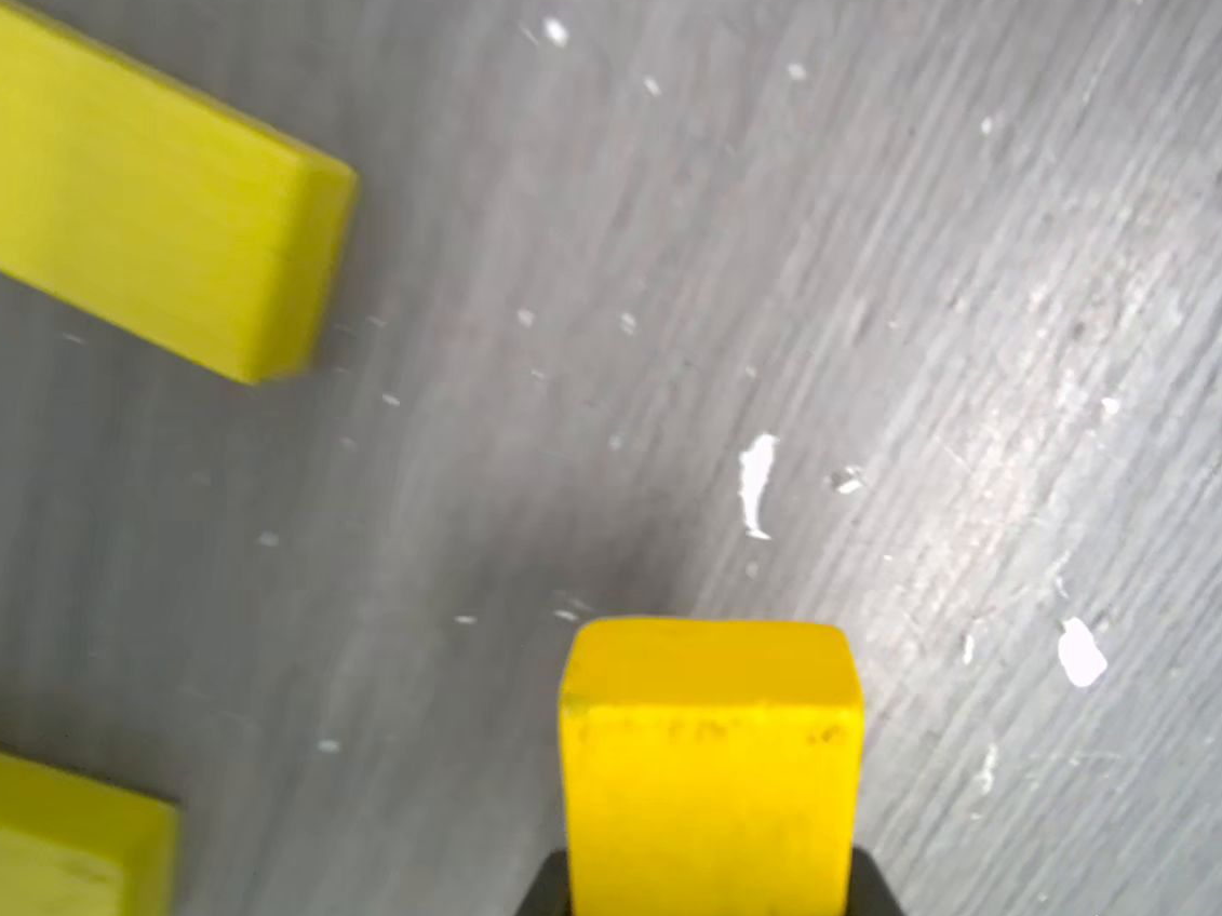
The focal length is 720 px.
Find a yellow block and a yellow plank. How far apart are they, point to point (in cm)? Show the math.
Yellow block: at (190, 203), depth ≈ 9.0 cm
Yellow plank: at (709, 716), depth ≈ 6.8 cm
Gap in the image plane ≈ 8.3 cm
Depth gap = 9.0 - 6.8 = 2.2 cm
Total distance = √(gap in the image plane² + depth gap²) = √(8.3² + 2.2²) = 8.6 cm
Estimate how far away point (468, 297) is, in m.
0.11
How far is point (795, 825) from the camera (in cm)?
7.2
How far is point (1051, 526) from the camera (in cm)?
11.3
